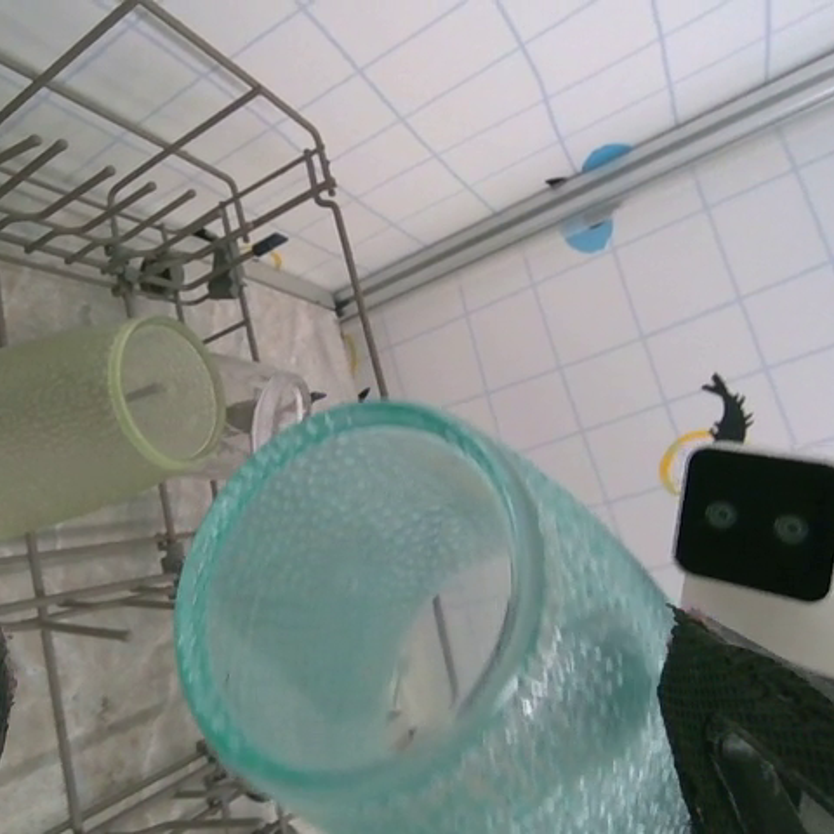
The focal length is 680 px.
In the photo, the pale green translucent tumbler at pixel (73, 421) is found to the left of the gripper.
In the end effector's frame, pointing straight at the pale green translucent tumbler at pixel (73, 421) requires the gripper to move down.
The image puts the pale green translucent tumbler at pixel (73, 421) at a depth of 23.1 cm.
